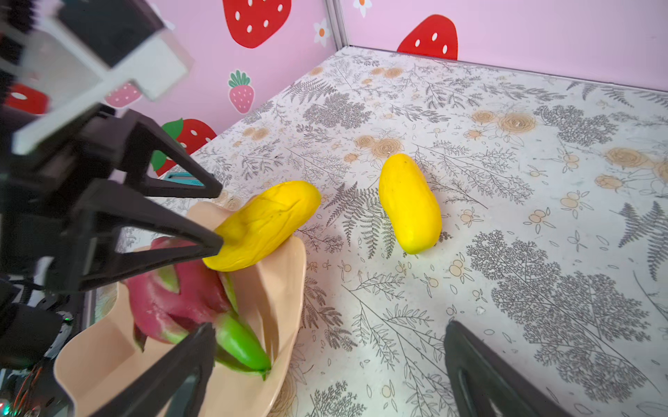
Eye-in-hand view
If this photo were mirrored horizontally, would the dragon fruit near [179, 296] appear to the right or left of the yellow oblong fruit near [409, 202]? Return JSON.
Answer: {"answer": "right"}
If the photo were flipped upside down, which of the yellow oblong fruit near [409, 202] or the dragon fruit near [179, 296] would end up nearer the top edge? Return JSON.
Answer: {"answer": "the dragon fruit"}
In a horizontally mirrored copy of this shot, the dragon fruit near [179, 296] sits on which side of the yellow oblong fruit near [409, 202], left or right? Return JSON.
Answer: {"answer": "right"}
For a loop over y counting down from height-1 in top-left-origin pixel coordinates, which is reached first, the dragon fruit near [179, 296] or the yellow oblong fruit near [409, 202]? Return JSON.
Answer: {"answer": "the dragon fruit"}
